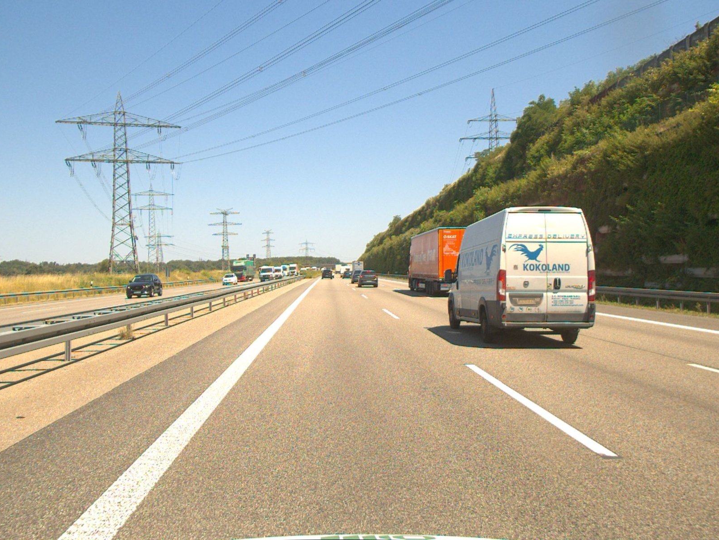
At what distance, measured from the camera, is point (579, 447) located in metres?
6.49

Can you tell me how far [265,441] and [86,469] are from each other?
5.40ft

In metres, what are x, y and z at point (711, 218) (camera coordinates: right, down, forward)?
(15.68, -2.20, 32.75)

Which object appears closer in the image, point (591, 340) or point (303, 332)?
point (591, 340)

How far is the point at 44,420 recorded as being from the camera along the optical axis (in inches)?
293

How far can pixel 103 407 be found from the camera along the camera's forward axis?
8068 mm

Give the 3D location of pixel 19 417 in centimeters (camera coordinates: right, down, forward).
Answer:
(-361, 149, 761)

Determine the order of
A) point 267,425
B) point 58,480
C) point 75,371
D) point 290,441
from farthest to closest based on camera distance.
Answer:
point 75,371, point 267,425, point 290,441, point 58,480

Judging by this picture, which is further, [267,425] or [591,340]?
[591,340]

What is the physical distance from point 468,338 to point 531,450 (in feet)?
35.1

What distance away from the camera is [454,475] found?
223 inches

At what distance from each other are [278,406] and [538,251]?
6879mm

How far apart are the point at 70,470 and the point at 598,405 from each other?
5750 mm

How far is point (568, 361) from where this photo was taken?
41.5ft

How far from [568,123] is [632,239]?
108 feet

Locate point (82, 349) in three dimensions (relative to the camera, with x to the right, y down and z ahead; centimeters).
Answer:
(-565, 154, 1467)

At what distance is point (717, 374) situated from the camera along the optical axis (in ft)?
36.0

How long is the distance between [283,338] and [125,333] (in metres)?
3.60

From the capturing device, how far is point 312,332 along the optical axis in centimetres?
1814

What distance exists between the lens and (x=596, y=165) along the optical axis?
45.9 m

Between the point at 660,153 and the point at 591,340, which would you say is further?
the point at 660,153

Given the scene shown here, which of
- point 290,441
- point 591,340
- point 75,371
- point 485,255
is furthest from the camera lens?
point 485,255

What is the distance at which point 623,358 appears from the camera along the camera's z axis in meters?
13.0
